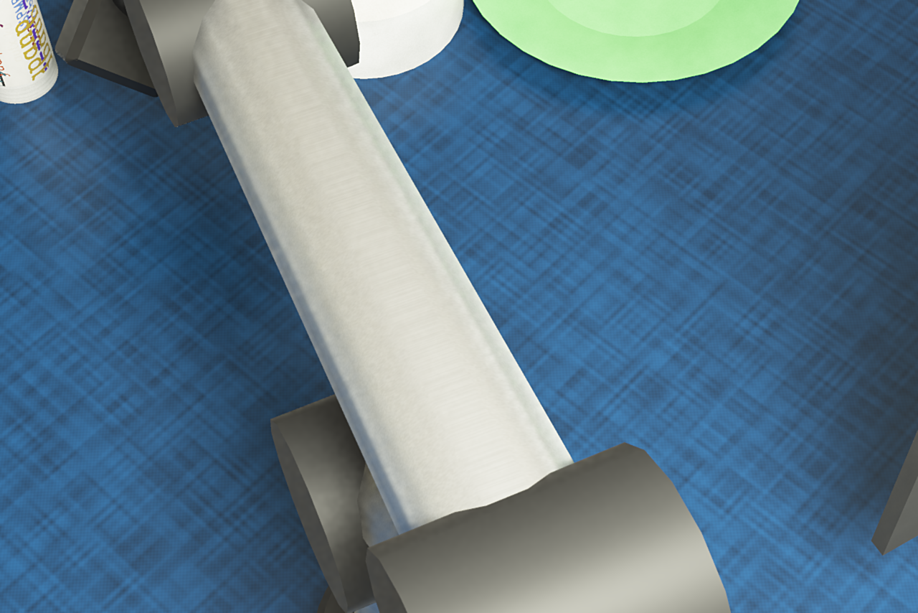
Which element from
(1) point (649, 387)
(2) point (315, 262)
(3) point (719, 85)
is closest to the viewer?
(2) point (315, 262)

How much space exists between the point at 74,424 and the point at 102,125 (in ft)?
0.64

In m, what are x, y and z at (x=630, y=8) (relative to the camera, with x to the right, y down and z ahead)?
(0.102, -0.177, 1.022)

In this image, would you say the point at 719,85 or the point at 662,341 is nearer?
the point at 662,341

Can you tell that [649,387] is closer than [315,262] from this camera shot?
No

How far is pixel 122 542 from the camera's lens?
84.0 centimetres

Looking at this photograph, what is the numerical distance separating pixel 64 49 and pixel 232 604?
0.952 feet

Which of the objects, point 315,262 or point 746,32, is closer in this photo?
point 315,262

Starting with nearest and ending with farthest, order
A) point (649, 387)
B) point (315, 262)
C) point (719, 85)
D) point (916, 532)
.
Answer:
point (315, 262)
point (916, 532)
point (649, 387)
point (719, 85)

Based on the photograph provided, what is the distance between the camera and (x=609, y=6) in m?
1.02

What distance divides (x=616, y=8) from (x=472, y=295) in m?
0.48

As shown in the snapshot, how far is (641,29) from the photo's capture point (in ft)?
3.32

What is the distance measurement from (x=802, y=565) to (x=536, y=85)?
1.070ft

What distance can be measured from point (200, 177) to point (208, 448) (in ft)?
0.57

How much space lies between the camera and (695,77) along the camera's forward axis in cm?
99.7

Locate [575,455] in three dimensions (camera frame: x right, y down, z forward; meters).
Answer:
(0.058, 0.075, 0.862)

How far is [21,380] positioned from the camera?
2.926ft

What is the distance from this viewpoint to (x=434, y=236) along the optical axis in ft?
1.98

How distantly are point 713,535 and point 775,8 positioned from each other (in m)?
0.34

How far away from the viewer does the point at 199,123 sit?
0.98 metres

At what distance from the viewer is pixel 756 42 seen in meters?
0.99

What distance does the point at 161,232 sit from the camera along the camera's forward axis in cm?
94.2

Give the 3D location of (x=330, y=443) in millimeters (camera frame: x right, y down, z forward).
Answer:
(-46, 49, 614)
